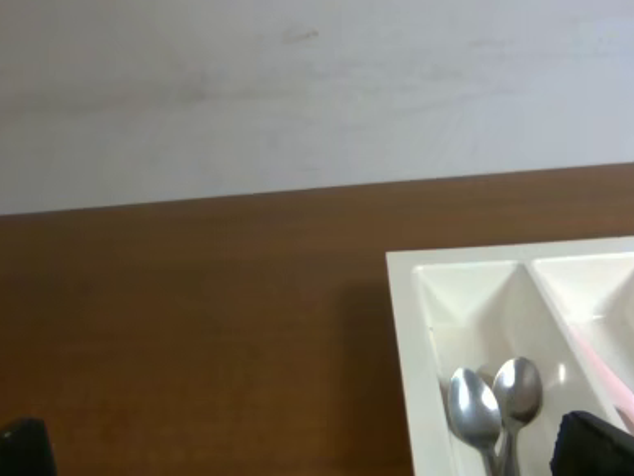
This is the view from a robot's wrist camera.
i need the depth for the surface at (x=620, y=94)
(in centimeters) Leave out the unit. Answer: 56.6
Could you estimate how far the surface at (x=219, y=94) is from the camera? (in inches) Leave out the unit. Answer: 22.8
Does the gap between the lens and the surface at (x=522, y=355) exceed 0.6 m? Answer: nope
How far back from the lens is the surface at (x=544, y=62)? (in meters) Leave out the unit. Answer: 0.556
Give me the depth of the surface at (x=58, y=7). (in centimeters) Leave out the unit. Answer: 54.5
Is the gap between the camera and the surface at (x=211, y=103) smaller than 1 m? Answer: yep
